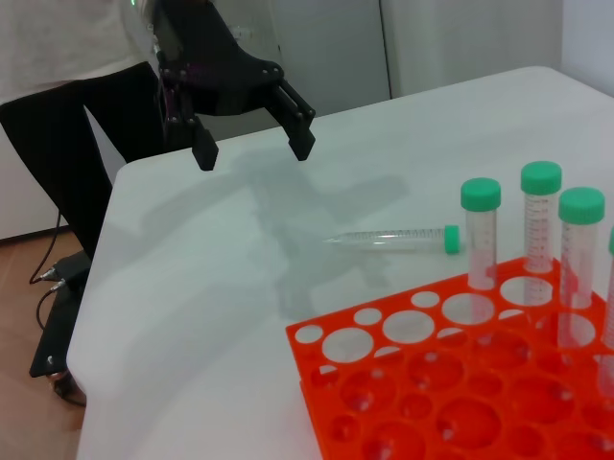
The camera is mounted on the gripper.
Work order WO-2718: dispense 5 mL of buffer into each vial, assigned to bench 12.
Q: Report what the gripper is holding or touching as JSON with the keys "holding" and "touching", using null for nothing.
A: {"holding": null, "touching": null}
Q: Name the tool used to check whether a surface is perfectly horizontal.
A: A spirit level
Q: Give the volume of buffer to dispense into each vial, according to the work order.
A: 5 mL
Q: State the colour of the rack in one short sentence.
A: The rack is bright red.
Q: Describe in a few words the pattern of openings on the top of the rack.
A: Round holes, large and small
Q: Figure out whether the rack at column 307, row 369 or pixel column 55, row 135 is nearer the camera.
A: the rack at column 307, row 369
